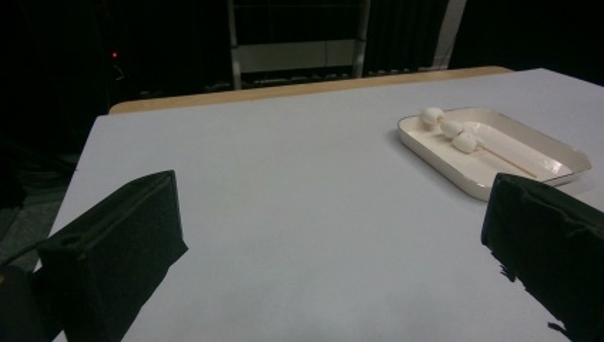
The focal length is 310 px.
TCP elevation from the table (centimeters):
10.5
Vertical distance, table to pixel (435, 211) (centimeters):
0.0
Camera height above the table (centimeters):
17.6
